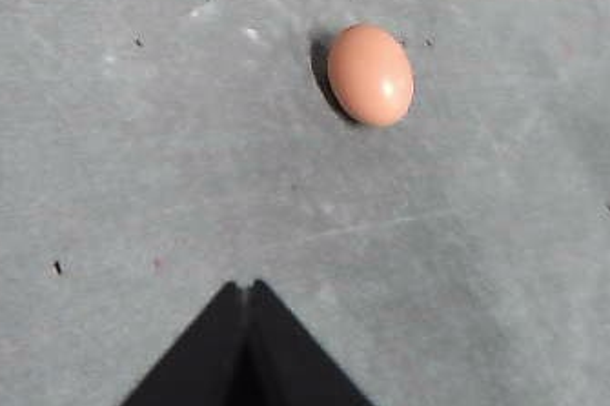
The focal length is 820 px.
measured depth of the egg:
43.8 cm.
